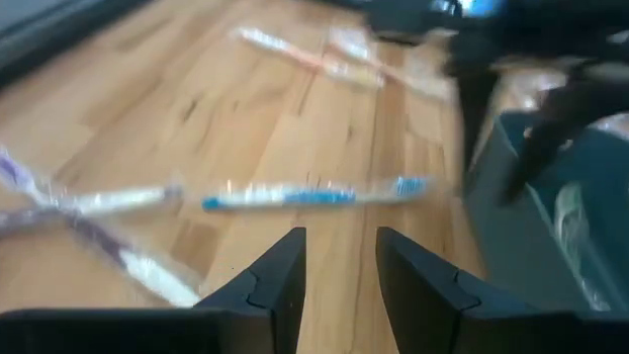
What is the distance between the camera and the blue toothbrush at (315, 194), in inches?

The camera is 10.6 in from the blue toothbrush at (315, 194).

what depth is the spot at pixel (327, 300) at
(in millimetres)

The camera is 215 mm from the spot at pixel (327, 300).

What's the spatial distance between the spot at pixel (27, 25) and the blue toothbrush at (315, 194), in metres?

The distance is about 0.332 m.

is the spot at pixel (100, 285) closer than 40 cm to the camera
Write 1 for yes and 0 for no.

1

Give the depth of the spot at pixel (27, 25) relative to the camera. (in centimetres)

I'd estimate 32.3 cm.

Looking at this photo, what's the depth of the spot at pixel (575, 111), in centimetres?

Depth: 15.4 cm.

